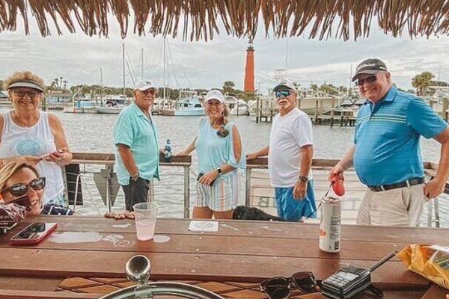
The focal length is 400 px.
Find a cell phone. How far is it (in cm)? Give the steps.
Pixel: (33, 233)
Endpoints: (10, 243), (56, 224)
Apparent size = √((56 − 10)² + (243 − 224)²) = 50 px
Real size ≈ 15.1 cm
Depth = focal length × real size ÷ apparent size = 400 × 15.1 ÷ 50 = 120.8 cm
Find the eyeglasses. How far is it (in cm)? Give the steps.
Pixel: (288, 283)
Endpoints: (262, 290), (319, 282)
Apparent size = √((319 − 262)² + (290 − 282)²) = 58 px
Real size ≈ 13.3 cm
Depth = focal length × real size ÷ apparent size = 400 × 13.3 ÷ 58 = 91.7 cm
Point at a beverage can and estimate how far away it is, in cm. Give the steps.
Pixel: (330, 224)
Endpoints: (329, 251), (331, 196)
Apparent size = √((331 − 329)² + (251 − 196)²) = 55 px
Real size ≈ 15.0 cm
Depth = focal length × real size ÷ apparent size = 400 × 15.0 ÷ 55 = 109.1 cm
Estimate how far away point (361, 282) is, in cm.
91.1
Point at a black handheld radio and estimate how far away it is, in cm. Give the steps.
Pixel: (352, 281)
Endpoints: (322, 294), (396, 253)
Apparent size = √((396 − 322)² + (294 − 253)²) = 85 px
Real size ≈ 19.3 cm
Depth = focal length × real size ÷ apparent size = 400 × 19.3 ÷ 85 = 90.8 cm
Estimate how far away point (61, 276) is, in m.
0.979
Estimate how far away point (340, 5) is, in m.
1.420
